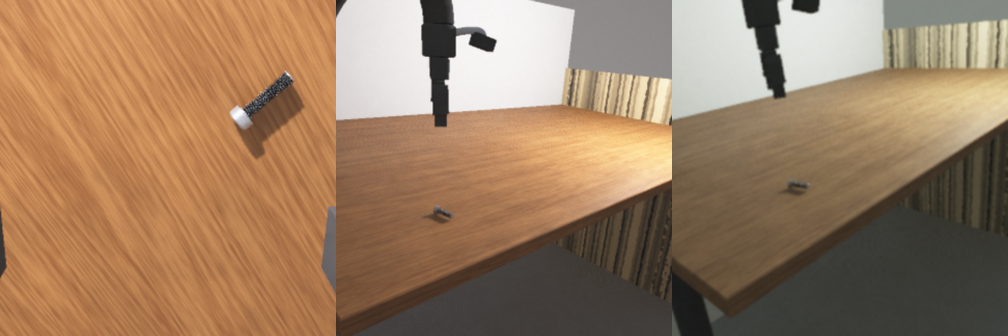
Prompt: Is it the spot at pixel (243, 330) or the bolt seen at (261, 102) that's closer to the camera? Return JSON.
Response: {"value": "bolt seen at (261, 102)"}

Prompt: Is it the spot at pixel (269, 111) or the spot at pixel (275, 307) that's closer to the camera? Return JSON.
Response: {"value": "spot at pixel (269, 111)"}

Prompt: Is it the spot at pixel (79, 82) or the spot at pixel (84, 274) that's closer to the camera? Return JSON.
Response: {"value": "spot at pixel (79, 82)"}

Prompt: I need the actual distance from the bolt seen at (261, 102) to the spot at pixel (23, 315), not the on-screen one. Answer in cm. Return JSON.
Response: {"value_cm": 23.2}

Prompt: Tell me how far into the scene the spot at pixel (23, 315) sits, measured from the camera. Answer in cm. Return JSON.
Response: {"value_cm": 36.0}

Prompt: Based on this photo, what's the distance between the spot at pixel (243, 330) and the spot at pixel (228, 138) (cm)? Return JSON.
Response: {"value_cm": 15.0}

